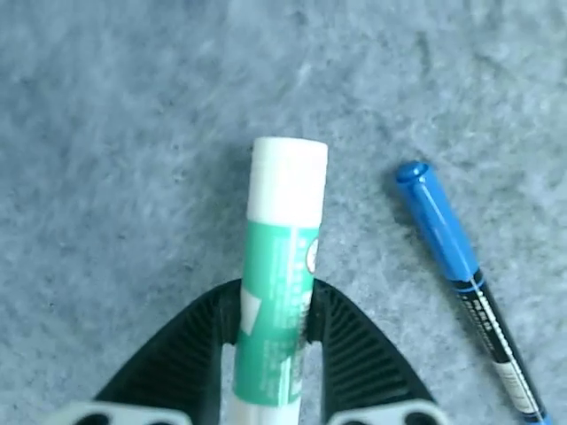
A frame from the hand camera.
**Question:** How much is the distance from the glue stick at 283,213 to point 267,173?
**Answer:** 1.1 centimetres

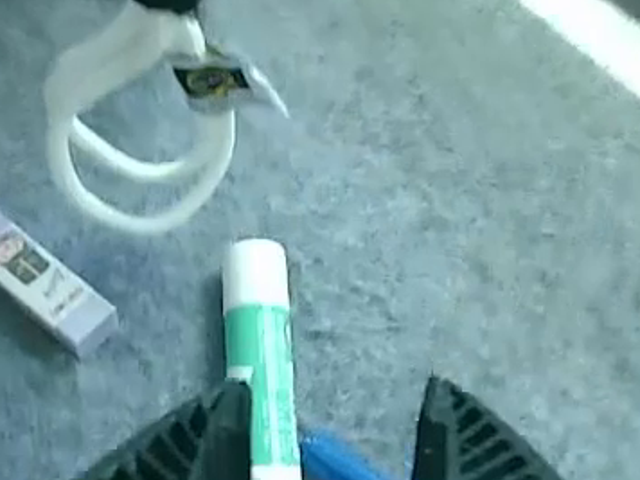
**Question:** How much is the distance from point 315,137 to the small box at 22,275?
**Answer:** 11.5 centimetres

